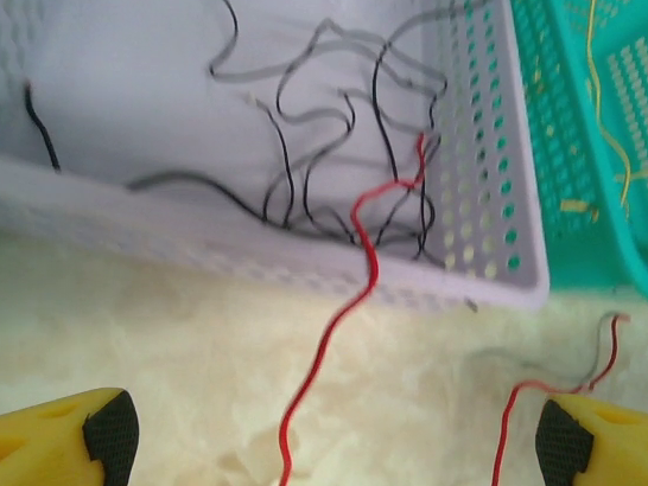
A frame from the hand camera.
depth from camera for the spot at pixel <319, 217>

The spot at pixel <319, 217> is at a depth of 27.2 cm.

Between the spot at pixel <45, 445> and the spot at pixel <631, 387>, which is at greater depth?

Out of the spot at pixel <45, 445> and the spot at pixel <631, 387>, the one further from the camera is the spot at pixel <631, 387>.

Length of the straight line joining the spot at pixel <45, 445> and the spot at pixel <173, 212>?

The direct distance between the spot at pixel <45, 445> and the spot at pixel <173, 212> works out to 9.3 cm.

distance from camera to the spot at pixel <173, 212>?

The depth at the spot at pixel <173, 212> is 15.3 cm.

